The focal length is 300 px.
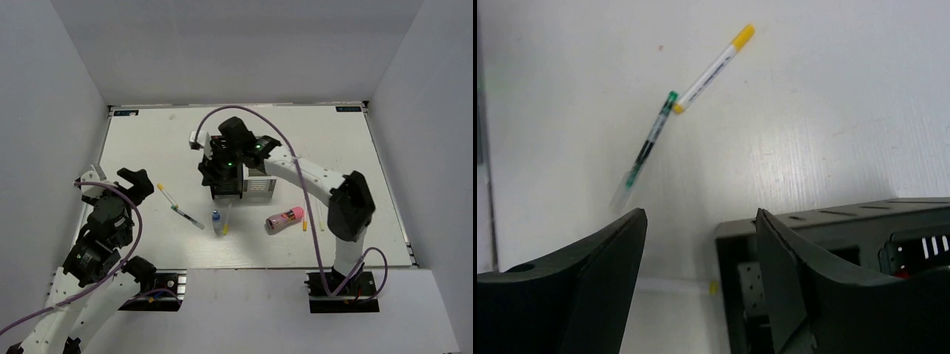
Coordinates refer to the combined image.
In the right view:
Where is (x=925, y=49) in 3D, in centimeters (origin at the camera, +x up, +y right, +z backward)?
(13.5, 22.4, -31.3)

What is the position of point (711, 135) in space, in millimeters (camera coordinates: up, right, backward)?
(44, -2, -318)

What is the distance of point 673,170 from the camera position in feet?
1.041

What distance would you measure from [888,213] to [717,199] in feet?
0.547

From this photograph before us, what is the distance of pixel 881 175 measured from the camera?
0.306 m

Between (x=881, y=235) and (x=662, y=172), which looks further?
(x=662, y=172)

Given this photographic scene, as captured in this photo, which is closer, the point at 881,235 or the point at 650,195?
the point at 881,235

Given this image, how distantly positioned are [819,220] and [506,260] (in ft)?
1.072

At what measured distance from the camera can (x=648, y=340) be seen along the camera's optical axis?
306mm

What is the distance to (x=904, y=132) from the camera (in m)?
0.308

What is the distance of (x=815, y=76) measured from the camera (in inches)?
12.48

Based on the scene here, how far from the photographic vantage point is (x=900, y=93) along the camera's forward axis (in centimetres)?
31.1

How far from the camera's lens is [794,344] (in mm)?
84

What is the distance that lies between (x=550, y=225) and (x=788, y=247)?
304 mm

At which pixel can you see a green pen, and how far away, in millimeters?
(648, 145), 315 millimeters

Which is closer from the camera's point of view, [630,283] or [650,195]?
[630,283]

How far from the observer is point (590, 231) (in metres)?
0.317

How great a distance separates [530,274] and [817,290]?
0.214 ft

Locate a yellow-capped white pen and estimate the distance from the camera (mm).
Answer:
[712,68], 322 mm
